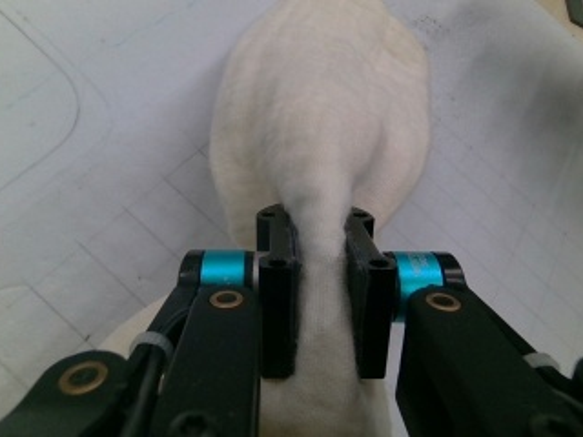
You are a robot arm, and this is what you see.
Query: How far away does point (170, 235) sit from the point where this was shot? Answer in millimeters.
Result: 144 mm
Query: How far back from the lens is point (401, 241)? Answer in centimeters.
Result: 18.3 cm
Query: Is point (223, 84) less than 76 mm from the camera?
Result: no
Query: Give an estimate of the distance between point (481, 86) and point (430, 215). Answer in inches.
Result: 4.5 in
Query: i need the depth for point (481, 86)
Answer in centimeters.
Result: 25.4 cm
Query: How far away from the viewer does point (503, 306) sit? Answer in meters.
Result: 0.192 m
